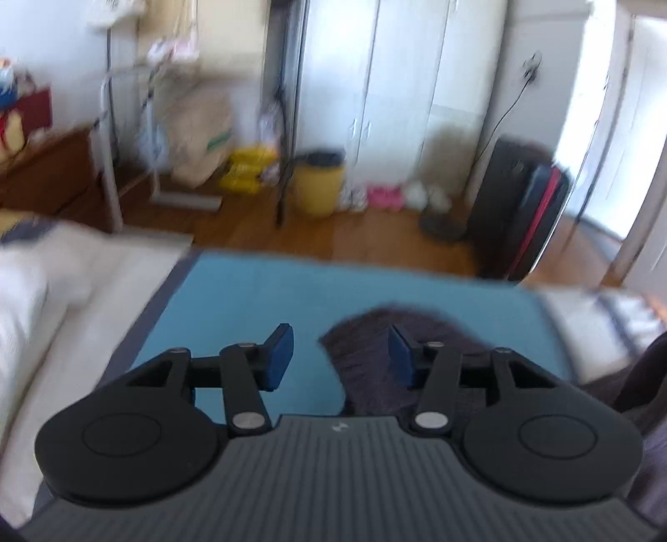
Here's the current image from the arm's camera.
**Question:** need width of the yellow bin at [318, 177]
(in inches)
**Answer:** 8.0 in

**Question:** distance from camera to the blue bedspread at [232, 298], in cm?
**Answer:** 31.6 cm

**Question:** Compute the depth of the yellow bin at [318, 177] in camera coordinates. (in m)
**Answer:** 1.206 m

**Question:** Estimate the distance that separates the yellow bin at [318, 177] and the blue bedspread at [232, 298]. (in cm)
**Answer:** 96.9 cm

